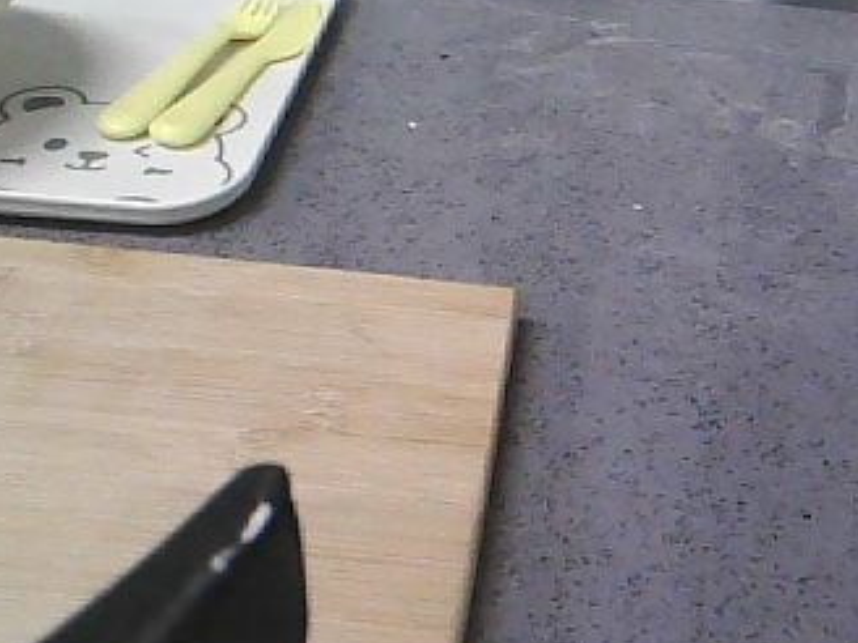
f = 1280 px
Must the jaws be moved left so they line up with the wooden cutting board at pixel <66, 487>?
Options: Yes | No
Yes
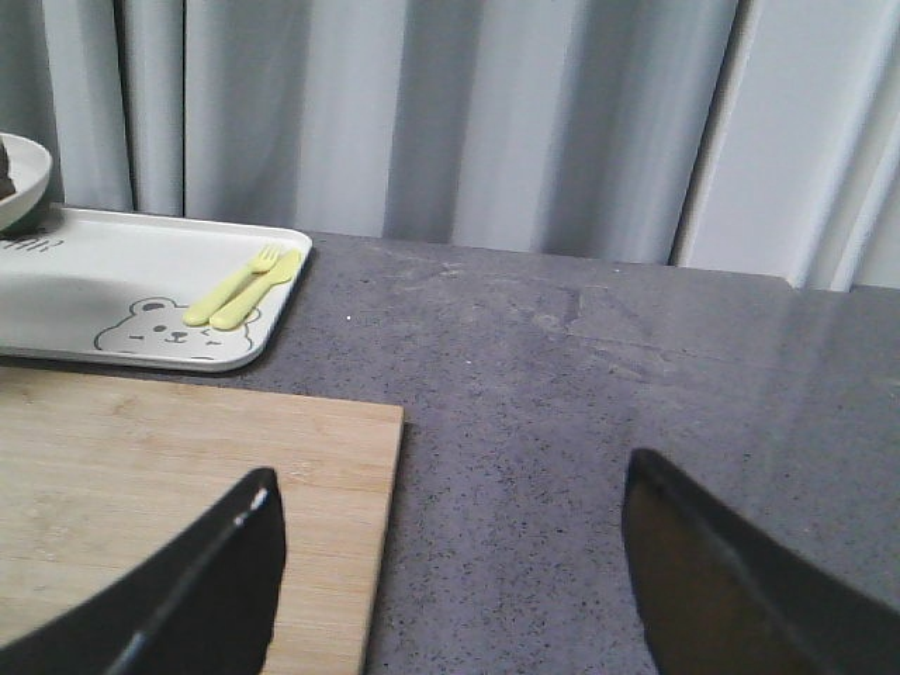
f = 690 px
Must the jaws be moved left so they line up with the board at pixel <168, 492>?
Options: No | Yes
Yes
